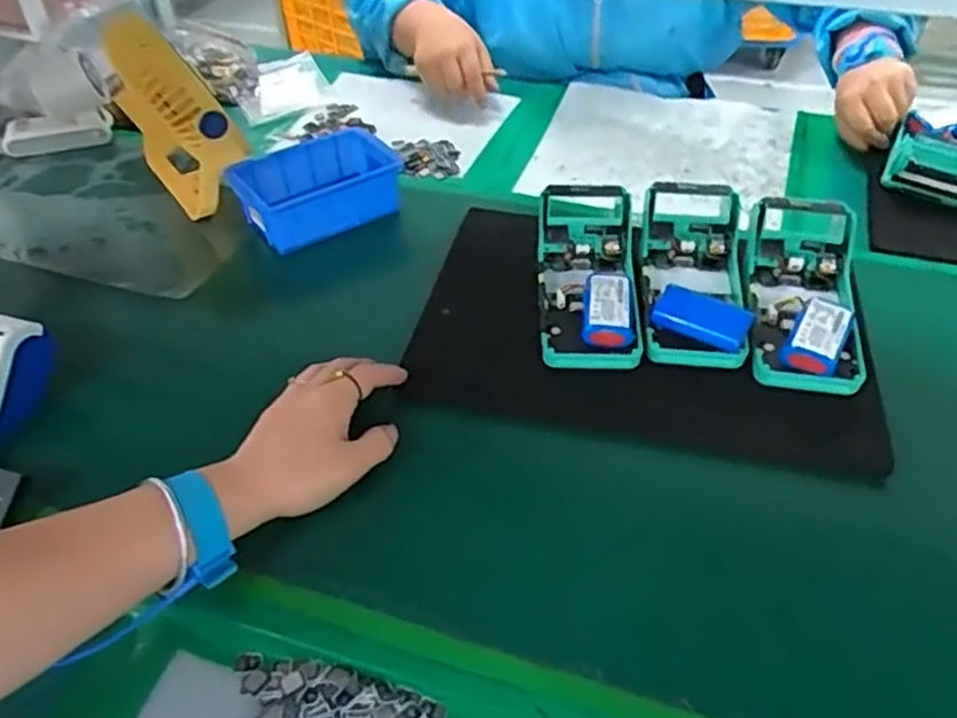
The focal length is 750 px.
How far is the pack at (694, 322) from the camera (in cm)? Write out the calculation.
Opposite edges: (653, 302), (748, 333)
Actual size ≈ 7.4 cm
Size in the image = √((748 - 653)² + (333 - 302)²) = 100 px
Distance = focal length · actual size / size in the image = 750 · 7.4 / 100 = 55.5 cm
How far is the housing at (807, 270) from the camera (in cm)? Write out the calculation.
Opposite edges: (796, 199), (814, 393)
Actual size ≈ 14.9 cm
Size in the image = √((814 - 796)² + (393 - 199)²) = 195 px
Distance = focal length · actual size / size in the image = 750 · 14.9 / 195 = 57.3 cm
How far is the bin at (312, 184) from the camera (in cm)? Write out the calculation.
Opposite edges: (246, 218), (400, 158)
Actual size ≈ 15.7 cm
Size in the image = √((400 - 246)² + (218 - 158)²) = 165 px
Distance = focal length · actual size / size in the image = 750 · 15.7 / 165 = 71.4 cm
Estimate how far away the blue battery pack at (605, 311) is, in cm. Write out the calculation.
Opposite edges: (608, 272), (608, 350)
Actual size ≈ 5.8 cm
Size in the image = 350 - 272 = 78 px
Distance = focal length · actual size / size in the image = 750 · 5.8 / 78 = 55.8 cm
